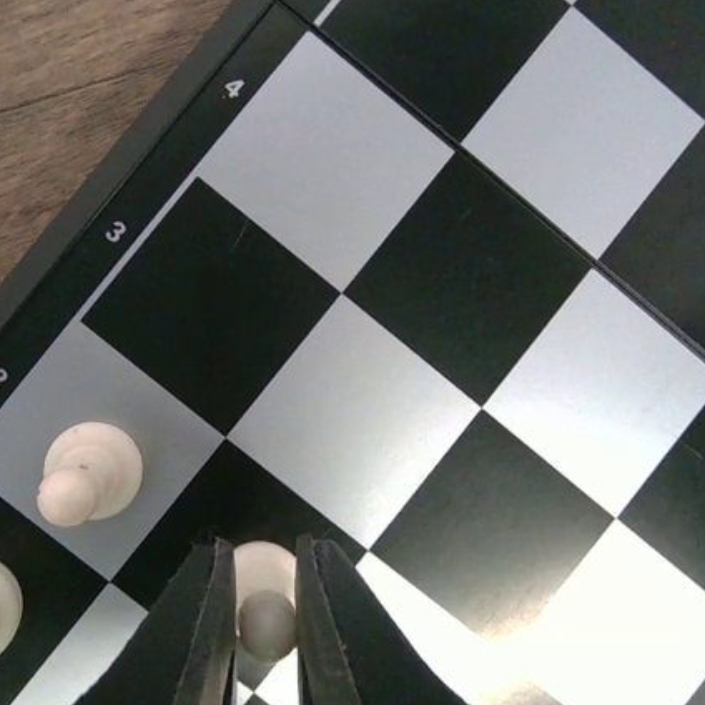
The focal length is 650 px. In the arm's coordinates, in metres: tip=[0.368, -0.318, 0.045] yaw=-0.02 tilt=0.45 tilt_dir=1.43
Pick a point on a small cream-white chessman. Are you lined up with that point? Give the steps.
Small cream-white chessman: pixel (265, 569)
Spot straight below the gripper: (266, 580)
Error right in the picture ~ 0.000 m
Error up in the picture ~ -0.004 m
Picture right, in the arm's axes = (cos(yaw), sin(yaw)) = (cos(-0.02), sin(-0.02)) = (1.000, -0.020)
Picture up, in the arm's axes = (-sin(yaw), cos(yaw)) = (0.020, 1.000)
Move = error right * picture right + error up * picture up = 0.000 * (1.000, -0.020) + (-0.004) * (0.020, 1.000) = (0.000, -0.004) m
Goal = tip + move = (0.368, -0.318) + (0.000, -0.004) = (0.368, -0.322) m
Distance to move = sqrt(0.000**2 + (-0.004)**2) = 0.004 m
Lined up (within 0.02 m)? 0.004 < 0.02, so yes
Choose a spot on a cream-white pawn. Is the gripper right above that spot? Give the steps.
Cream-white pawn: pixel (92, 474)
Spot straight below the gripper: (266, 580)
Error right in the picture ~ -0.025 m
Error up in the picture ~ 0.015 m
Picture right, in the arm's axes = (cos(yaw), sin(yaw)) = (cos(-0.02), sin(-0.02)) = (1.000, -0.020)
Picture up, in the arm's axes = (-sin(yaw), cos(yaw)) = (0.020, 1.000)
Move = error right * picture right + error up * picture up = -0.025 * (1.000, -0.020) + 0.015 * (0.020, 1.000) = (-0.025, 0.015) m
Goal = tip + move = (0.368, -0.318) + (-0.025, 0.015) = (0.343, -0.303) m
Distance to move = sqrt((-0.025)**2 + 0.015**2) = 0.029 m
Lined up (within 0.02 m)? 0.029 >= 0.02, so no
